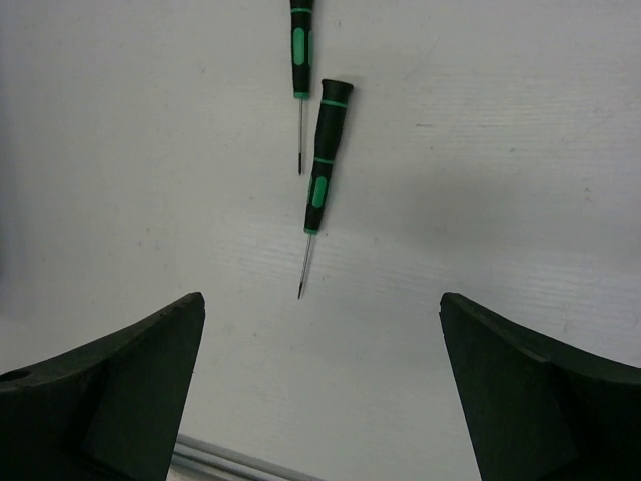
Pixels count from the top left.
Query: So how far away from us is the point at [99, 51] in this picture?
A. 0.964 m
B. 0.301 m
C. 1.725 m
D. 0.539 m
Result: B
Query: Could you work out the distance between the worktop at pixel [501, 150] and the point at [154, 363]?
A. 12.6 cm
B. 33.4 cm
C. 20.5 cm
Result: C
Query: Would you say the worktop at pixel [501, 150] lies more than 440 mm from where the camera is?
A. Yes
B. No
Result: B
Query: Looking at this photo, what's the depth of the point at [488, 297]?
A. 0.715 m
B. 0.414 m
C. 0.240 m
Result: C
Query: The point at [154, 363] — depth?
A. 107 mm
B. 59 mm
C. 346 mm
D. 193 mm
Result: A
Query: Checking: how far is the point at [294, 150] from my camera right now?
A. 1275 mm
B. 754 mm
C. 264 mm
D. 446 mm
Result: C
